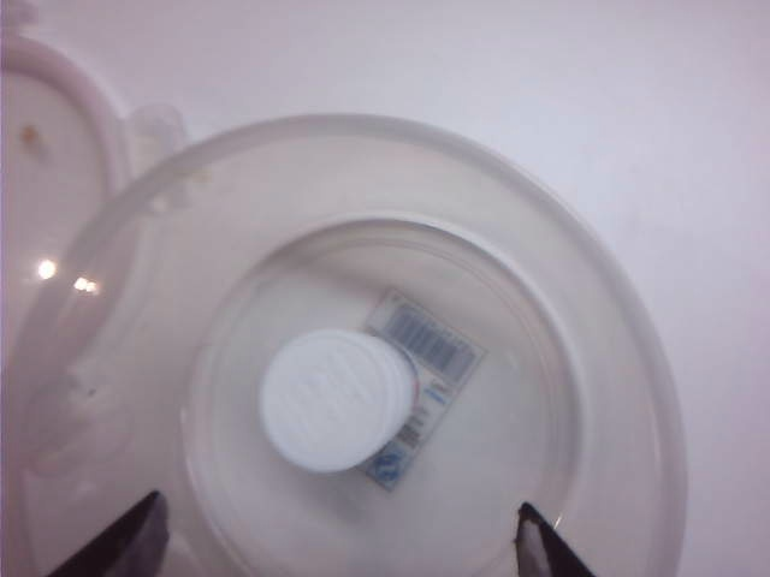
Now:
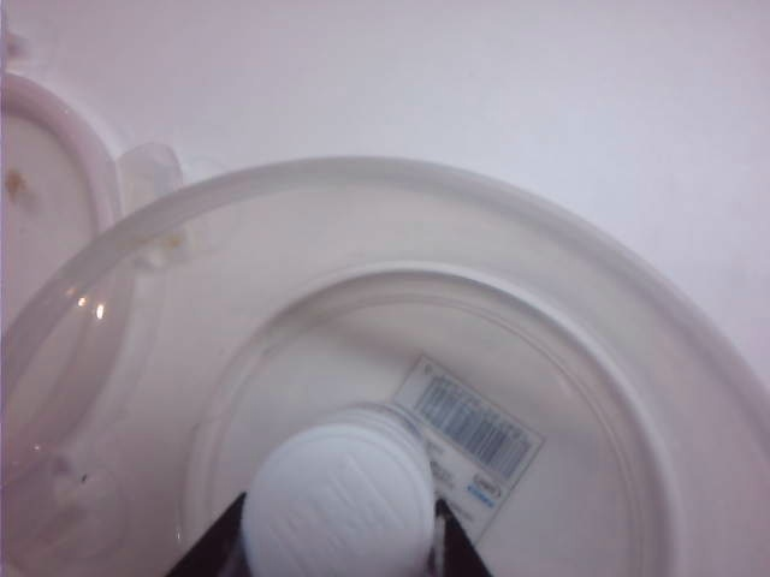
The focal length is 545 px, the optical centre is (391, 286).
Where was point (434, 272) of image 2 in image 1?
[403, 220]
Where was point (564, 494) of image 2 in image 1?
[501, 393]
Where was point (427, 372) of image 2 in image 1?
[395, 300]
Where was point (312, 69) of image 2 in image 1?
[302, 47]
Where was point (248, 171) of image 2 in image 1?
[244, 132]
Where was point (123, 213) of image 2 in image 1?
[131, 165]
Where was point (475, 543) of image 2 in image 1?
[430, 434]
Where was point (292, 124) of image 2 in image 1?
[284, 94]
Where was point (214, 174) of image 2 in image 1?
[214, 134]
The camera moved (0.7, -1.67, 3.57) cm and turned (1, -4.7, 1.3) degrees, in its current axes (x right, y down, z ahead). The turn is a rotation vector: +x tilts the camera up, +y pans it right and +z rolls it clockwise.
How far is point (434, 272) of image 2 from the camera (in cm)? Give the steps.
Same point in image 1: (403, 220)
Lens distortion: small
Corrected for the turn = (403, 220) rotated by (-1, 4.7, -1.3) degrees = (446, 229)
Shift in y = 229 - 272 = -43 px
Pixels from centre = 229 - 286 = -57 px
Depth = (focal length * move down - pixels from centre * move ahead) / shift = (545 * (-1.67) - (-57) * 3.57) / (-43) = (-910.15 - (-203.49)) / (-43) = -706.66 / (-43) = 16.4 cm
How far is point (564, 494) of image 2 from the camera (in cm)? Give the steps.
Same point in image 1: (501, 393)
Lens distortion: small
Corrected for the turn = (501, 393) rotated by (-1, 4.7, -1.3) degrees = (551, 402)
Shift in y = 402 - 494 = -92 px
Pixels from centre = 402 - 286 = 116 px
Depth = (focal length * move down - pixels from centre * move ahead) / shift = (545 * (-1.67) - 116 * 3.57) / (-92) = (-910.15 - 414.12) / (-92) = -1324.27 / (-92) = 14.4 cm
